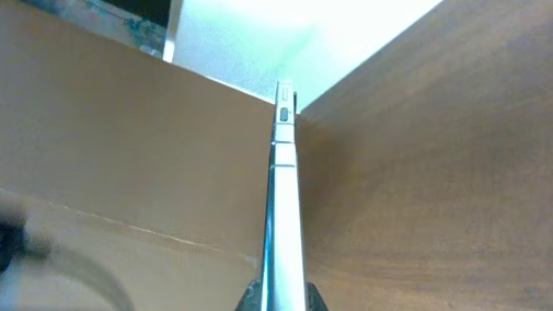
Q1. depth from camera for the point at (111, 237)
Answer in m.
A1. Around 0.75 m.

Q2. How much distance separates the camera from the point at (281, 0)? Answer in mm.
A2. I'd estimate 617 mm.

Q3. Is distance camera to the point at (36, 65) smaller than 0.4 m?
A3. Nope

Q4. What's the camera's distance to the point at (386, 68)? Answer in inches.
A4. Approximately 24 in.

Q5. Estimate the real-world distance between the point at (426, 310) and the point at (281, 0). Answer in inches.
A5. 20 in

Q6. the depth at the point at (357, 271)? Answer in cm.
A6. I'd say 49 cm.

